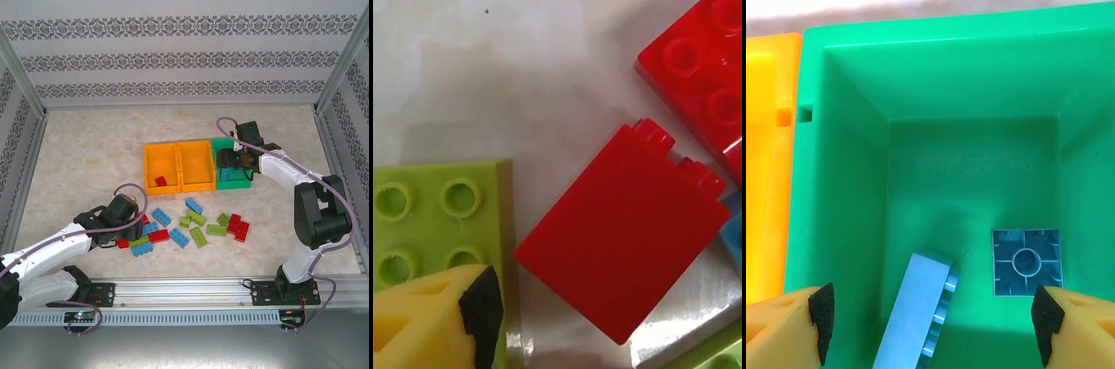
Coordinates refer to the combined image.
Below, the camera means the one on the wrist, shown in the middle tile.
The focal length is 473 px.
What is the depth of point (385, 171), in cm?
11.3
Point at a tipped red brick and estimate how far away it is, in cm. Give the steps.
Pixel: (619, 246)
Endpoints: (566, 300), (688, 158)
Apparent size = sqrt((688 - 566)^2 + (300 - 158)^2) = 187 px
Actual size: about 4.2 cm
Depth = focal length * actual size / apparent size = 473 * 4.2 / 187 = 10.6 cm
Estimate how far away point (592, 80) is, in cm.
13.5
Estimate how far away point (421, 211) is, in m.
0.112
